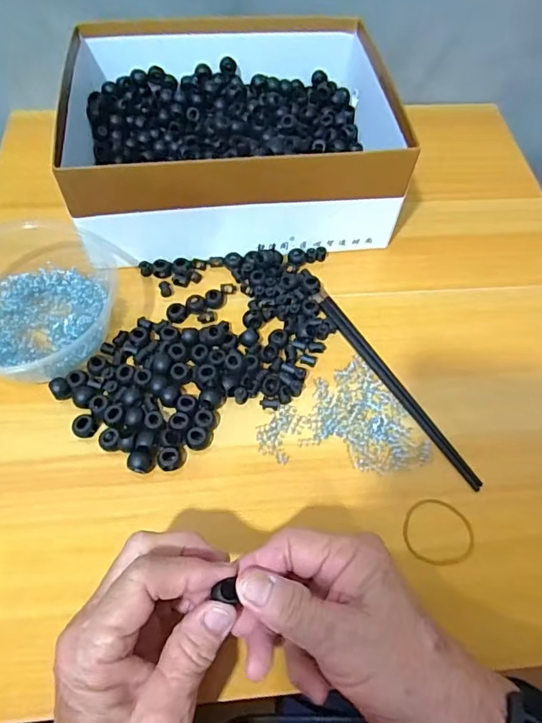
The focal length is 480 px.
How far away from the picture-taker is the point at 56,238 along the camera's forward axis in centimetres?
47.7

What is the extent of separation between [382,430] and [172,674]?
0.716ft

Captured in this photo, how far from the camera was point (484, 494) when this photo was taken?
1.163 feet

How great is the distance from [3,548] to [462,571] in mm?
313

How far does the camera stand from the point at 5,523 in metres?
0.33

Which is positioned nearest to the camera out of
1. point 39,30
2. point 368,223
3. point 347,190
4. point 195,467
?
point 195,467

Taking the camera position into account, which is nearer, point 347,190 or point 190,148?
point 347,190

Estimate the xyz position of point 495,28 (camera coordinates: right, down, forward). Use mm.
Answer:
(260, -385, 555)

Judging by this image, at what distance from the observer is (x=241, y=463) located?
0.36m

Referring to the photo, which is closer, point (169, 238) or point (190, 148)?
point (169, 238)

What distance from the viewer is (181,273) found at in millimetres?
444

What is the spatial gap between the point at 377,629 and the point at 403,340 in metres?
0.25

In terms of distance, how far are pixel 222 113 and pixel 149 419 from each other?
0.34 m

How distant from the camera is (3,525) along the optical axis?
1.089 ft

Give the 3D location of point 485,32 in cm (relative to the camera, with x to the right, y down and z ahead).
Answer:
(25.0, -38.3, 55.9)

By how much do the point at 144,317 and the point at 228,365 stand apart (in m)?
0.10

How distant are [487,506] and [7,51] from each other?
636 millimetres

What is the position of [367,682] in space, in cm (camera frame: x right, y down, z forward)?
(4.5, 14.9, 22.3)

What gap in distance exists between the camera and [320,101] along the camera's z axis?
529 mm

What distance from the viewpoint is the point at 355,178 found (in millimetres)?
400

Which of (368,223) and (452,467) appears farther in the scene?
(368,223)

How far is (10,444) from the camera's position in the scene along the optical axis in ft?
1.18

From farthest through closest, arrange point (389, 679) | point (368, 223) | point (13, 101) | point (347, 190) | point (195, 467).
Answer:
point (13, 101), point (368, 223), point (347, 190), point (195, 467), point (389, 679)
